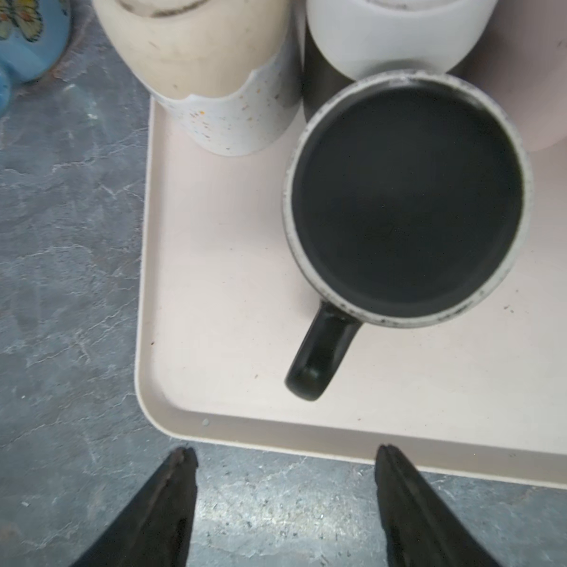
Query: To push the black mug off the farther of the photo's left and right edges, which side of it do I poke, right or left? Answer in JSON.
Result: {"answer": "right"}
Query: If one arm comes in from the left edge of the photo and another from the right, which arm is farther from the black mug, left or right? Answer in JSON.
Result: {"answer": "left"}
